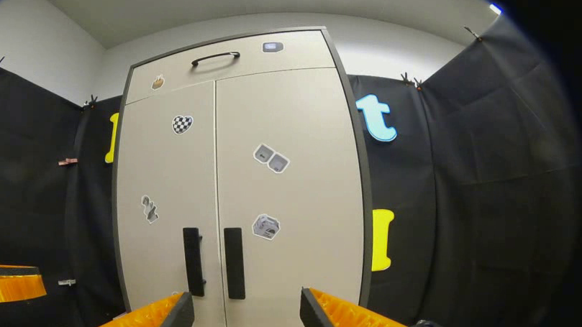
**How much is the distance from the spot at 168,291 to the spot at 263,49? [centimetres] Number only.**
63.3

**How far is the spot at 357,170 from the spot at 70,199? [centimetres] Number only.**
128.6

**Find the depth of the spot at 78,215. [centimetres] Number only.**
75.2

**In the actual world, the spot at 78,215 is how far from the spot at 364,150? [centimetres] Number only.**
127.3

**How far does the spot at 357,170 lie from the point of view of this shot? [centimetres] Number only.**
38.1

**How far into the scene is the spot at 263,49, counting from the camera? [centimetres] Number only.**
48.2

